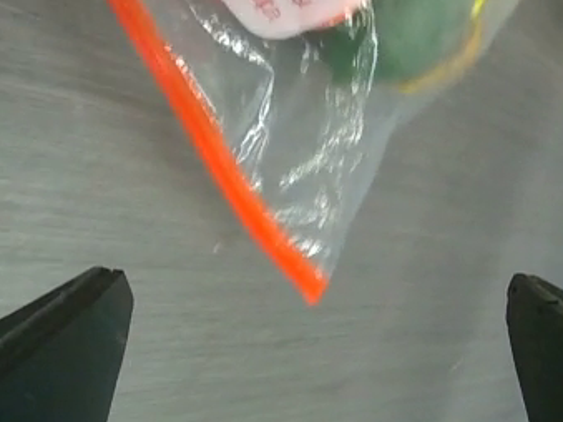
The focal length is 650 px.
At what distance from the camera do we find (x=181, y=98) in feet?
0.699

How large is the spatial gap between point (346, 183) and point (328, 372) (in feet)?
0.407

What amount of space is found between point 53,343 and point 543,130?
0.446 m

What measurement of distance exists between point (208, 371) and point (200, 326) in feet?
0.090

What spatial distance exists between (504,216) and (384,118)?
190 mm

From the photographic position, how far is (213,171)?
0.236m

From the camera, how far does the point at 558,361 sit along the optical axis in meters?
0.113

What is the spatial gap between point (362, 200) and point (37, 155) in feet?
0.593

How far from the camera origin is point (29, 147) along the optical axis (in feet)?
0.756

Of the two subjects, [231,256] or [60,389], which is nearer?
[60,389]

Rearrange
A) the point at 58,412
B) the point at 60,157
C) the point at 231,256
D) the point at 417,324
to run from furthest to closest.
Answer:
the point at 417,324
the point at 231,256
the point at 60,157
the point at 58,412

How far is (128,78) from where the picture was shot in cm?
24.6

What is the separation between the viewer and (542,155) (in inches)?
19.33

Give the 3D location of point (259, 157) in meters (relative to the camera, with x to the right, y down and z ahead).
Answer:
(-0.009, -0.023, 0.284)

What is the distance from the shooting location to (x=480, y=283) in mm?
488

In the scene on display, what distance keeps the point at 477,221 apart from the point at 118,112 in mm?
291

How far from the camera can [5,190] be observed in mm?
230

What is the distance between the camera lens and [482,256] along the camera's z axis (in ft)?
1.558

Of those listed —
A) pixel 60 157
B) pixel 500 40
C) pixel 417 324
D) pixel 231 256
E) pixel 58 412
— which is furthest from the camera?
pixel 417 324

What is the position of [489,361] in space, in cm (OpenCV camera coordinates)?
(17.7, 12.8, 54.4)

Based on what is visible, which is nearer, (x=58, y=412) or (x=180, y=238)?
(x=58, y=412)

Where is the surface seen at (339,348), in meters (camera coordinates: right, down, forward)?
(0.035, 0.082, 0.391)

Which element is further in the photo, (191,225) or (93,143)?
(191,225)
